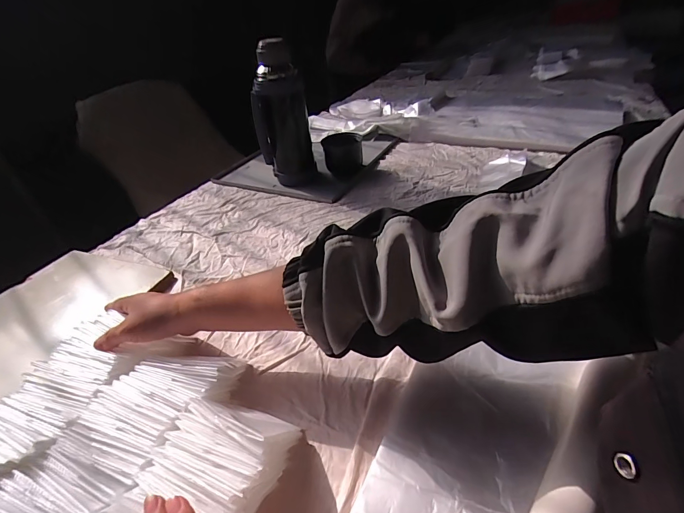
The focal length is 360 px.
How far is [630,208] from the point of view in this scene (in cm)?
18.4

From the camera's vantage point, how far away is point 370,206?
665mm

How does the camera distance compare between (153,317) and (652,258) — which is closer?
(652,258)

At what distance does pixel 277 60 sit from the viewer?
644mm

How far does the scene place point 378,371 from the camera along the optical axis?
383 millimetres

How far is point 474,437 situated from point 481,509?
58mm

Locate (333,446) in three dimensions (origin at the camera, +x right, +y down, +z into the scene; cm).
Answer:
(-0.8, 17.5, 32.8)

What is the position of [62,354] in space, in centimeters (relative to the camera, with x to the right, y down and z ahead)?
(-30.4, 10.6, 38.7)

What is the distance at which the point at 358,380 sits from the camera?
381 mm

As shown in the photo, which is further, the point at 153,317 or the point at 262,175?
the point at 262,175

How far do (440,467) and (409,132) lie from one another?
791mm

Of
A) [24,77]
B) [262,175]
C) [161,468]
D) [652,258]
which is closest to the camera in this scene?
[652,258]

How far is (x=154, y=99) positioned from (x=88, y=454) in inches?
49.62

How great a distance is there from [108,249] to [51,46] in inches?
37.15

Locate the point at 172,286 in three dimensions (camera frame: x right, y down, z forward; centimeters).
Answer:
(-26.0, 4.6, 54.6)

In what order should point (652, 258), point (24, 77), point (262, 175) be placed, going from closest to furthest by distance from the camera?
point (652, 258) < point (262, 175) < point (24, 77)

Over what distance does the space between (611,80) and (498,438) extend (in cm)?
131.8

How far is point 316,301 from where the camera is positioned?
0.946 feet

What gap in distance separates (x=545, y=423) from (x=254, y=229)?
516 millimetres

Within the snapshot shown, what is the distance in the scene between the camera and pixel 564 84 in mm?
1149

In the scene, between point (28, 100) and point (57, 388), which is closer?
point (57, 388)

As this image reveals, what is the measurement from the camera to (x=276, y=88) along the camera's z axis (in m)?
0.673

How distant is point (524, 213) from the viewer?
22.7cm
